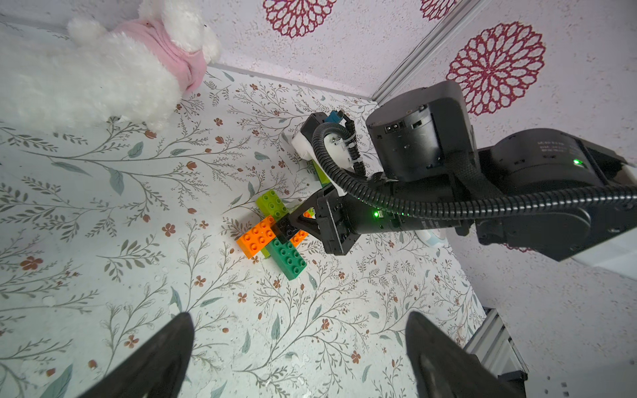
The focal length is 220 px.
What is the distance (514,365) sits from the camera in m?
0.588

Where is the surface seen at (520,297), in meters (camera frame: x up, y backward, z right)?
(-0.255, -0.606, 0.596)

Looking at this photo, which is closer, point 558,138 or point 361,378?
point 558,138

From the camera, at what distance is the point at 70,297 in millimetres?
236

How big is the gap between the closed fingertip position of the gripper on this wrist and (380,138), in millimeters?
142

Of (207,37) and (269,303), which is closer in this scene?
(269,303)

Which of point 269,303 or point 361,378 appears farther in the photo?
point 361,378

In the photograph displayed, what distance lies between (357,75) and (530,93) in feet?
1.466

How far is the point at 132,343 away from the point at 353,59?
2.520 ft

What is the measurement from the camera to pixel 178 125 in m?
0.379

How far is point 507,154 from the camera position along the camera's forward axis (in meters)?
0.179

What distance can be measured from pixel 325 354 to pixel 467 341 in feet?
1.361

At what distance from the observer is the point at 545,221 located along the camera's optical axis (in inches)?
5.79

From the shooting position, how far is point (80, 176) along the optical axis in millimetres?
283

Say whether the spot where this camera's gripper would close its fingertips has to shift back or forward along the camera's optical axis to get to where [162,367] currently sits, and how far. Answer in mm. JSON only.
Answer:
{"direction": "back", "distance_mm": 22}

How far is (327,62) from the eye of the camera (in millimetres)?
649

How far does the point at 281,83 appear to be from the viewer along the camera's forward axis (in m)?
0.574

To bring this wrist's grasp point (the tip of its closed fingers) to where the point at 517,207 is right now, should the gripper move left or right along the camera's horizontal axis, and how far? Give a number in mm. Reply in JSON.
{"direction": "right", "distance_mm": 133}

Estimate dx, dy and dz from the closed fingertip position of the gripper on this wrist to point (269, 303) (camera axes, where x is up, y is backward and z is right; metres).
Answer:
(-0.100, -0.240, -0.050)

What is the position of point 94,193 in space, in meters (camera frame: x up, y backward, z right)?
(0.004, -0.282, -0.265)

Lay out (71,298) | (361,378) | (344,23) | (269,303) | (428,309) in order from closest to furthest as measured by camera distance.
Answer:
1. (71,298)
2. (269,303)
3. (361,378)
4. (428,309)
5. (344,23)

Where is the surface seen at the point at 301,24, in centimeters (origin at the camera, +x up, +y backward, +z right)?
(38.1, -52.2, -0.4)

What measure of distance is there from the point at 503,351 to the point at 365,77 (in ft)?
2.771

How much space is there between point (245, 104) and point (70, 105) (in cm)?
29.8

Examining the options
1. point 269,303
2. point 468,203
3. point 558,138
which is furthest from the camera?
point 269,303

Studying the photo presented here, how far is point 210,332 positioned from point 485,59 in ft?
2.843

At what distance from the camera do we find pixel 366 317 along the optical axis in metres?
0.414
